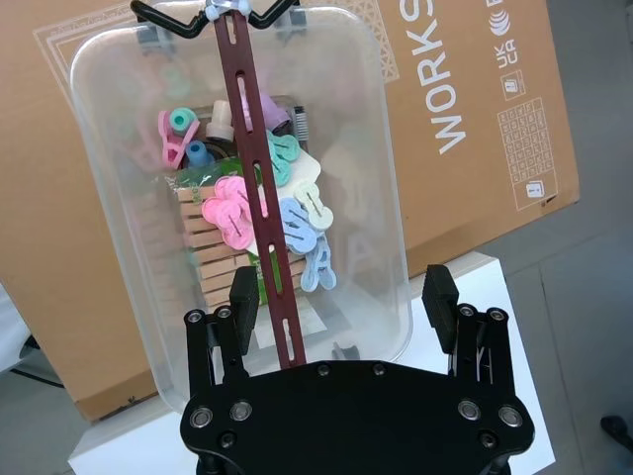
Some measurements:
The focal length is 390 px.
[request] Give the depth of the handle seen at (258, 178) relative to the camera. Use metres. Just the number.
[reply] 0.252
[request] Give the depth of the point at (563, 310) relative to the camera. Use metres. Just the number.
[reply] 1.133
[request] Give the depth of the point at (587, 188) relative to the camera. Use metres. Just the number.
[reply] 1.094
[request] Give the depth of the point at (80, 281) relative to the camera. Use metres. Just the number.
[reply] 0.387
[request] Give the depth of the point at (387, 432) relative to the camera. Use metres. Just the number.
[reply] 0.103
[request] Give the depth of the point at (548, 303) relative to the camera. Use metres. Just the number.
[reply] 1.118
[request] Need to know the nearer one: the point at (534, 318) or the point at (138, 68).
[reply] point at (138, 68)
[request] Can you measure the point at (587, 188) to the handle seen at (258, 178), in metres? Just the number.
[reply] 1.173
